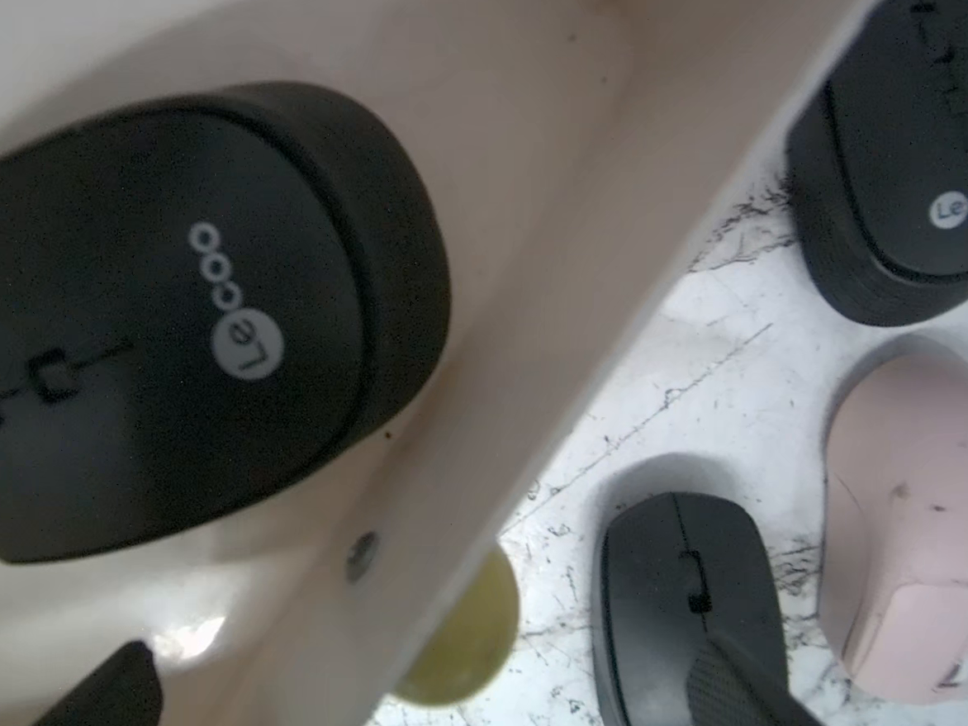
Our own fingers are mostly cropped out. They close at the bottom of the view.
**From the fingertips, how far forward (along the gripper axis) is the black mouse seen at 911,144 in inches?**
roughly 4 inches

**How far vertically does the black mouse seen at 911,144 sit from the gripper's forward line, in the gripper's own frame in inches?**
up: 3 inches

**the pink mouse seen at 939,564 less than 10 inches from the end effector fingertips**
yes

**For the next grasp on the black mouse seen at 911,144, shift left or shift right?**
right

